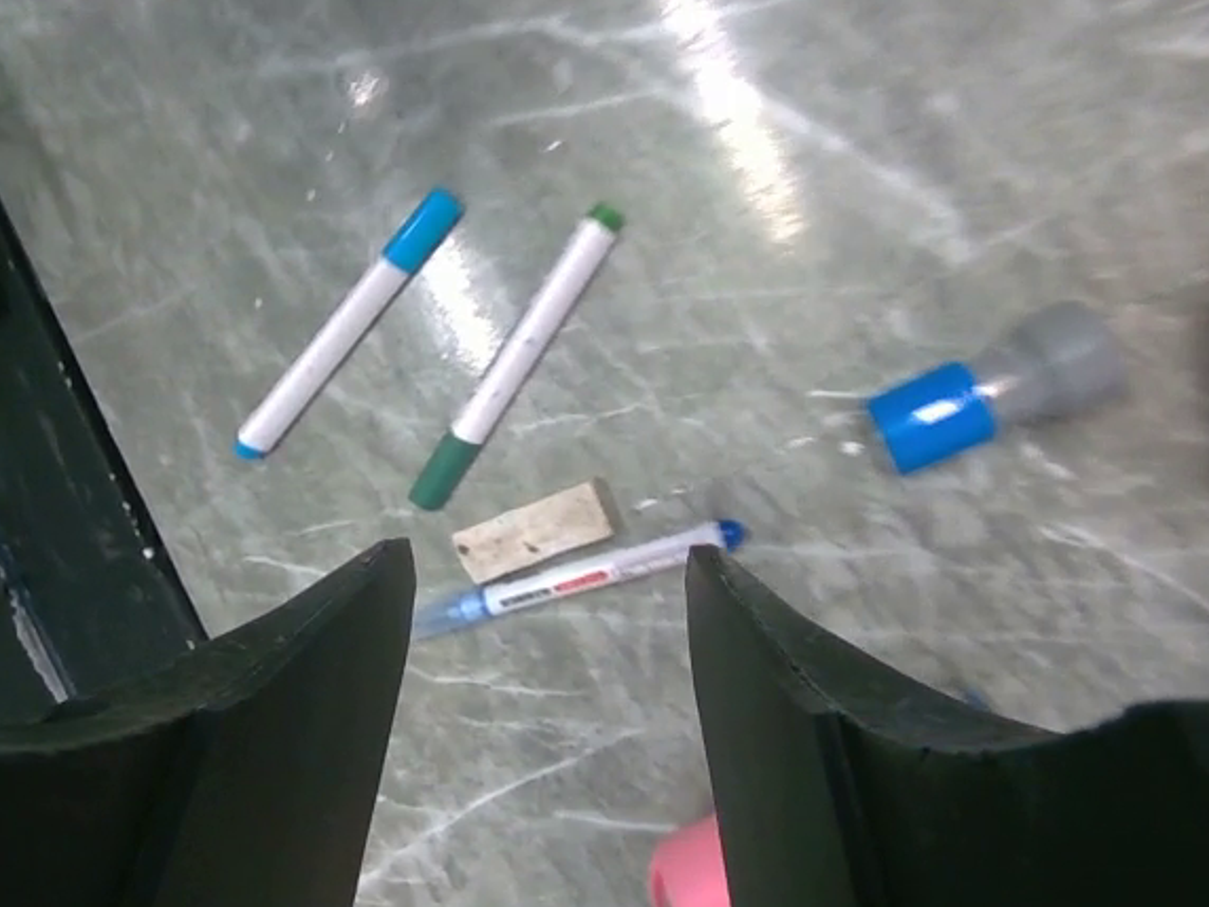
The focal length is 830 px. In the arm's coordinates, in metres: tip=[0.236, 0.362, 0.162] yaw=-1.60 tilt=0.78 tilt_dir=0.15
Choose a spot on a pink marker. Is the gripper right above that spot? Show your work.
Pink marker: at (696, 897)
Spot straight below the gripper: (635, 468)
Gap right in the image: about 0.025 m
Gap up in the image: about -0.135 m
Image right, in the arm's axes = (cos(yaw), sin(yaw)) = (cos(-1.60), sin(-1.60)) = (-0.029, -1.000)
Image up, in the arm's axes = (-sin(yaw), cos(yaw)) = (1.000, -0.029)
Move = gap right * image right + gap up * image up = 0.025 * (-0.029, -1.000) + (-0.135) * (1.000, -0.029) = (-0.136, -0.021) m
Target = tip + move = (0.236, 0.362) + (-0.136, -0.021) = (0.100, 0.341) m
Length of the move = sqrt((-0.136)^2 + (-0.021)^2) = 0.138 m
Lined up (within 0.02 m)? 0.138 >= 0.02, so no
